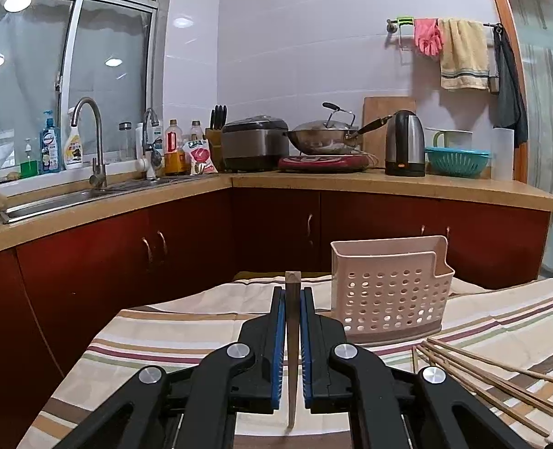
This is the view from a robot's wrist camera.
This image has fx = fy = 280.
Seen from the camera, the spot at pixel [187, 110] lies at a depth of 150.1 cm.
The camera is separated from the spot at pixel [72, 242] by 54.3 cm.
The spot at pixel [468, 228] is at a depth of 66.4 cm.
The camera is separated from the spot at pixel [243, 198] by 104.4 cm.
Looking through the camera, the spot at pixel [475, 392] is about 24.1 cm away.
